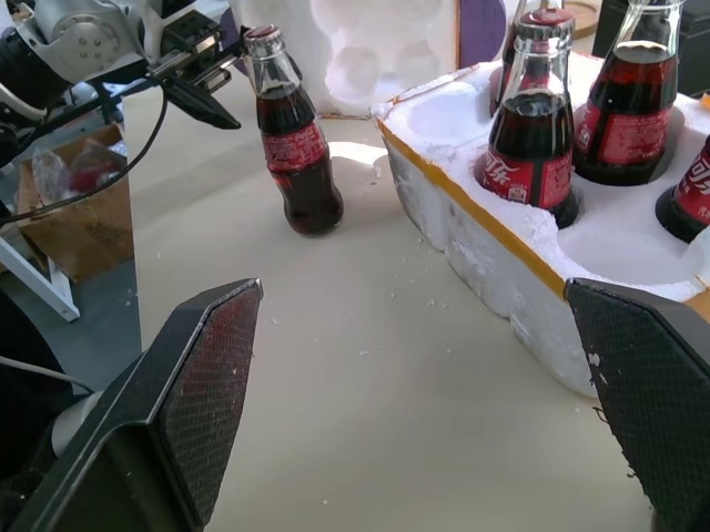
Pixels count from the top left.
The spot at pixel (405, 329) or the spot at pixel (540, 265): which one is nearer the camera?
That would be the spot at pixel (540, 265).
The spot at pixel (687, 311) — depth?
The camera is 72 mm from the spot at pixel (687, 311).
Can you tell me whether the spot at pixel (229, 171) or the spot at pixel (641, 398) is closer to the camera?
The spot at pixel (641, 398).
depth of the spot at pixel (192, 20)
It's roughly 369 mm from the lens.
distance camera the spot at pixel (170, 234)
Approximately 468 mm.
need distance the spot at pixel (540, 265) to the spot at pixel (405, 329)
Around 128 mm.
